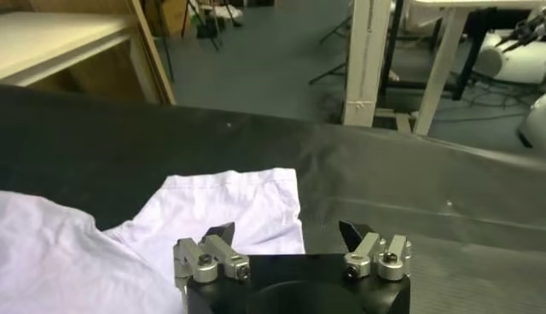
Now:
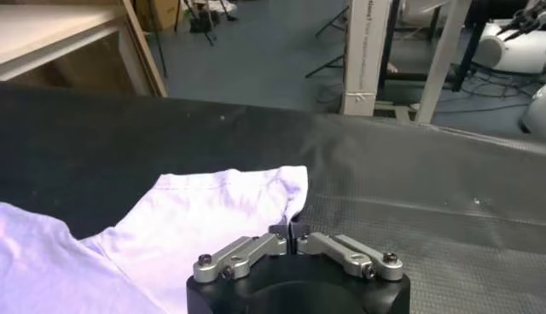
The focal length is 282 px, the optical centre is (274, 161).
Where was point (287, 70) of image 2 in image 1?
[290, 76]
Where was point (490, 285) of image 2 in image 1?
[455, 274]
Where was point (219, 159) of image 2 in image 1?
[223, 163]
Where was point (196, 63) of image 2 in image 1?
[202, 68]
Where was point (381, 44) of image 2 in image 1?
[381, 55]
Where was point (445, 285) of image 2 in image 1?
[417, 273]
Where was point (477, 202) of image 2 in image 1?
[449, 204]
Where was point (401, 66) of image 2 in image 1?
[403, 74]
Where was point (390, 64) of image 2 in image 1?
[392, 72]
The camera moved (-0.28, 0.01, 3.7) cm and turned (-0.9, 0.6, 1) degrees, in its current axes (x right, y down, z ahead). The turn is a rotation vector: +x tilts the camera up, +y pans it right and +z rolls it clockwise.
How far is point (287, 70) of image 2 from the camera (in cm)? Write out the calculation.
Same point in image 1: (290, 76)
Lens distortion: small
Without the rotation = (290, 76) rotated by (0.9, -0.6, -1) degrees = (286, 71)
Parallax in x = 286 − 287 = -1 px, too small to triangulate
Estimated depth ≈ 239.8 cm
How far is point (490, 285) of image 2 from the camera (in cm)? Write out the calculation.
Same point in image 1: (455, 274)
Lens distortion: small
Without the rotation = (455, 274) rotated by (0.9, -0.6, -1) degrees = (452, 265)
Parallax in x = 452 − 490 = -38 px
Pixels from centre = 452 − 274 = 178 px
Depth = (focal length × move right − pixels from centre × move ahead) / parallax = (282 × (-0.28) − 178 × 3.7) / (-38) = (-78.96 − 658.6) / (-38) = -737.56 / (-38) = 19.4 cm
